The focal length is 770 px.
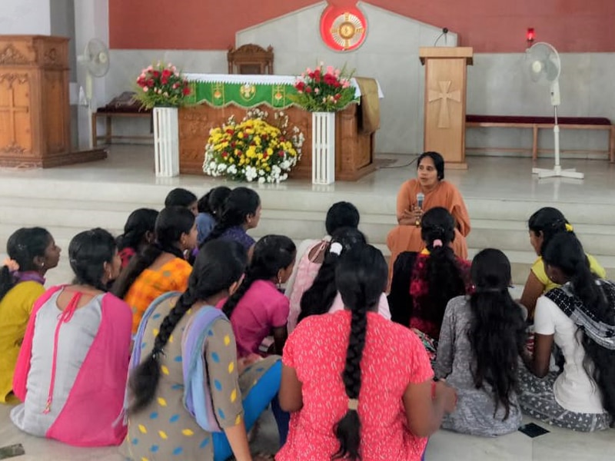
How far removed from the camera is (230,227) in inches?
169

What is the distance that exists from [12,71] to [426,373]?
7.49 meters

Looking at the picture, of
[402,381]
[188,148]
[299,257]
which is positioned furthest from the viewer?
[188,148]

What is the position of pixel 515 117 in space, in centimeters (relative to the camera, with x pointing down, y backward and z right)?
(-156, -1060, 286)

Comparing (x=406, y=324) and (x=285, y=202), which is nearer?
(x=406, y=324)

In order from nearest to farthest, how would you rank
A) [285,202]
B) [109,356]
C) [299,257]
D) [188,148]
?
[109,356] → [299,257] → [285,202] → [188,148]

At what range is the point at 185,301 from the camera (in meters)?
2.77

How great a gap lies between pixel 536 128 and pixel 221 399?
329 inches

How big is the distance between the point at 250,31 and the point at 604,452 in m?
9.24

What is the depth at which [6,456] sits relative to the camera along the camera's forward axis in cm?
324

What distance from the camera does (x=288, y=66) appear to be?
11305mm

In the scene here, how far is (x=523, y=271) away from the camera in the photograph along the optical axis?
5824 millimetres

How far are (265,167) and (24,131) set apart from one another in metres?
3.09

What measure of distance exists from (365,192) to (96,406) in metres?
4.15

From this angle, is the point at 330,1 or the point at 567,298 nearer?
the point at 567,298

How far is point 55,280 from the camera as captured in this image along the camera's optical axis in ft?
20.0

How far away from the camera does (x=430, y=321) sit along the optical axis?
153 inches

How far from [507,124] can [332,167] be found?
12.0 ft

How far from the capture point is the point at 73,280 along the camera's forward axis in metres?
3.34

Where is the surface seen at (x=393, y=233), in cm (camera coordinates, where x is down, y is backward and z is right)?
(2, -471, 53)

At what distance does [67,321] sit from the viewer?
318 cm

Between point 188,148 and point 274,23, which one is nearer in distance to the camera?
point 188,148

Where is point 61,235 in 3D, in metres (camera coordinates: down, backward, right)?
(0.04, -6.88, -2.20)
